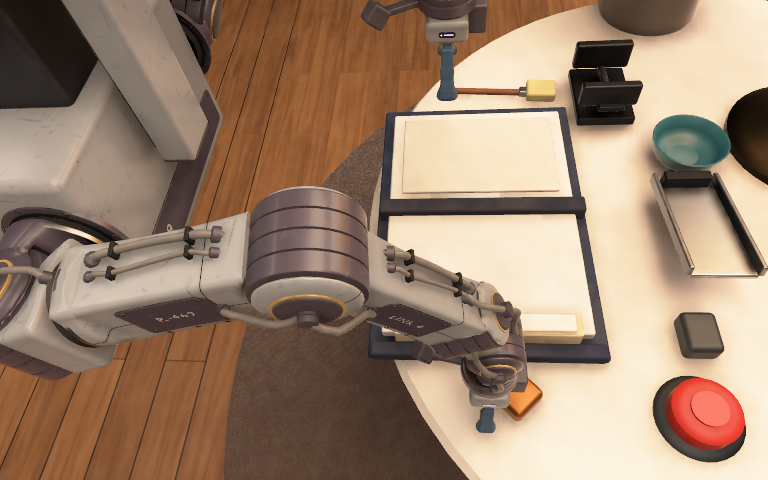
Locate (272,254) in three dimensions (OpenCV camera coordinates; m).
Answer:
(-0.074, 0.010, 0.355)

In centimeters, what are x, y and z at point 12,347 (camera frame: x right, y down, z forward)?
(-28.5, 8.3, 41.4)

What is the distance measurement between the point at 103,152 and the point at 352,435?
3.774ft

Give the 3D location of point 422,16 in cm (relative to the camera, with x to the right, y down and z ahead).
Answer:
(17.7, -102.6, 247.4)

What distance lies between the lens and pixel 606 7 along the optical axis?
3.732 ft

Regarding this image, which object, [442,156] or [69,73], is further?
[442,156]

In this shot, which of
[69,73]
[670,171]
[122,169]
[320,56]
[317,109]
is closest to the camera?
[69,73]

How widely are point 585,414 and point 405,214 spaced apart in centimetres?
39.7

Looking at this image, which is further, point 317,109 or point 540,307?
point 317,109

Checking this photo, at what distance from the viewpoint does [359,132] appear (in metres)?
2.102

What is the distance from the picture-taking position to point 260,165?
2056 mm

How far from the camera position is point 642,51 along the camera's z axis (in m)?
1.096

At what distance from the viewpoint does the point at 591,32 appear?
3.753 ft

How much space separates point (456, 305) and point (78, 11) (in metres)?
0.394

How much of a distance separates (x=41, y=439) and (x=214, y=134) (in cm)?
132.3

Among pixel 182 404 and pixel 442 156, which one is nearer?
pixel 442 156

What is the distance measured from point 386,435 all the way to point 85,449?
853mm

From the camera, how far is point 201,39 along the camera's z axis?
0.664 metres

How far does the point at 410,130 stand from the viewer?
0.984 meters

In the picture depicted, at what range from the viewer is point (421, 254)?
33.17 inches

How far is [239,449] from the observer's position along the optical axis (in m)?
1.466

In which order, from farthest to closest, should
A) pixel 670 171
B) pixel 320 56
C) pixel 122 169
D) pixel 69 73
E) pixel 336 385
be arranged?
pixel 320 56 → pixel 336 385 → pixel 670 171 → pixel 122 169 → pixel 69 73

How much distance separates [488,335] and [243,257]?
9.56 inches
